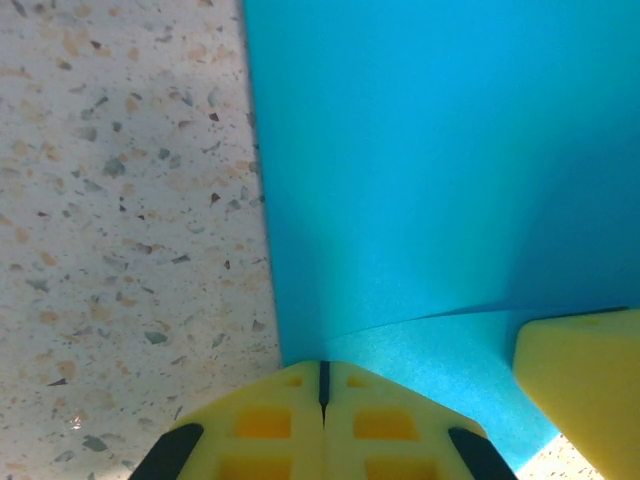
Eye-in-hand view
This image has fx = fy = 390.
### For this image, determine the depth of the folded blue paper @ column 420, row 180. Answer in a sentence.
The camera's distance to the folded blue paper @ column 420, row 180 comes out to 9.0 cm.

### For this image, determine the depth of pixel column 578, row 149. Answer in a sentence.
The camera's distance to pixel column 578, row 149 comes out to 10.3 cm.

### For this image, determine the depth of pixel column 444, row 323. Answer in a sentence.
The camera's distance to pixel column 444, row 323 comes out to 10.2 cm.

### For this image, determine the depth of pixel column 234, row 94. Answer in a sentence.
The camera's distance to pixel column 234, row 94 comes out to 7.5 cm.

